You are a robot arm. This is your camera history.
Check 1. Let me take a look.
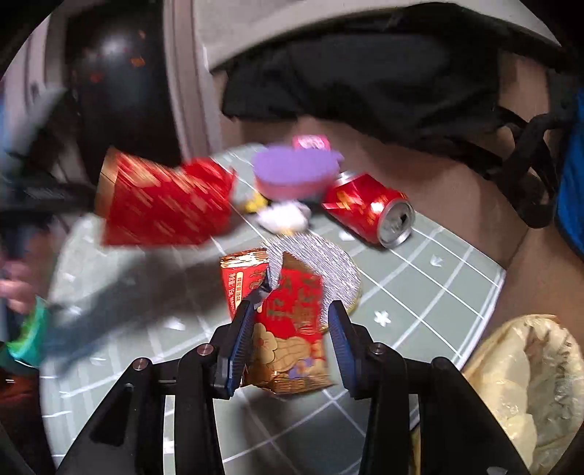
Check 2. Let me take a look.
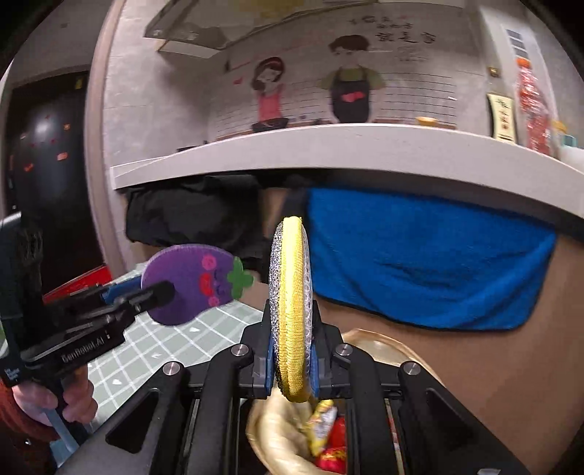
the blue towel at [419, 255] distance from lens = 0.236 m
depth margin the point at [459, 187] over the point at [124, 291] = 0.033 m
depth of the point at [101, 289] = 0.150 m
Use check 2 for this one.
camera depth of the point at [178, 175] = 0.420 m
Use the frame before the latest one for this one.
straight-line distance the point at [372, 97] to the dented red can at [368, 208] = 0.144 m
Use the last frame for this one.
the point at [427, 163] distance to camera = 0.188 m
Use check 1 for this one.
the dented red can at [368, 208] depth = 0.208 m
